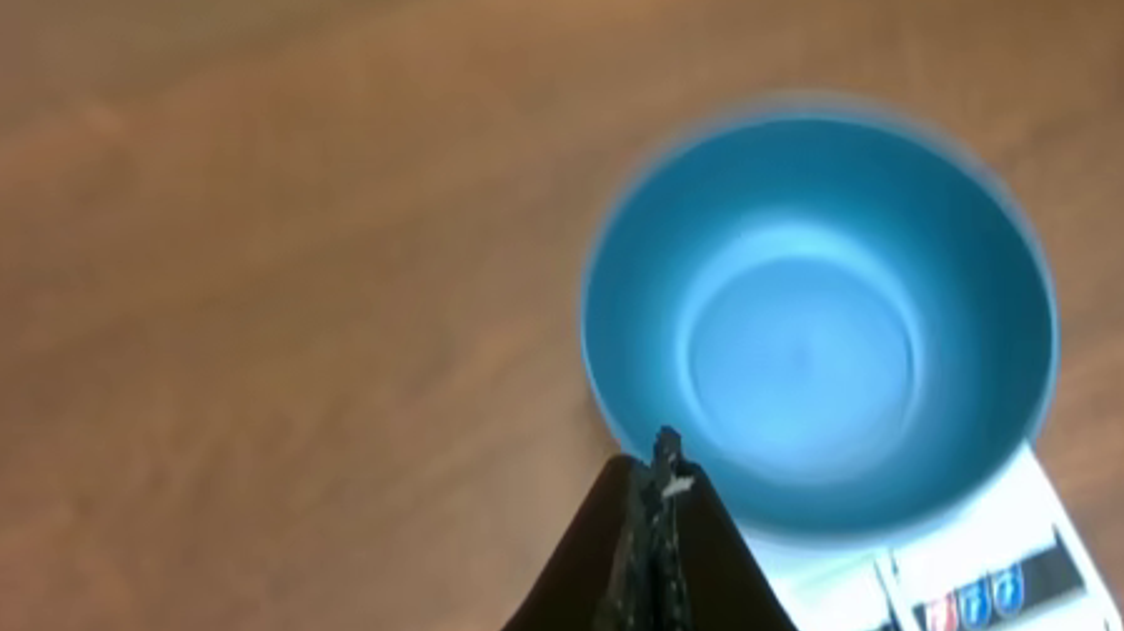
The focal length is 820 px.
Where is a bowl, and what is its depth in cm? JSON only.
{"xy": [819, 296], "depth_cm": 36.1}
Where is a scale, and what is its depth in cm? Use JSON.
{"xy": [987, 592], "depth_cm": 31.5}
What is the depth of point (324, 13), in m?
0.518
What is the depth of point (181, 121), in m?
0.488
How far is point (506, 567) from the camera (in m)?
0.350
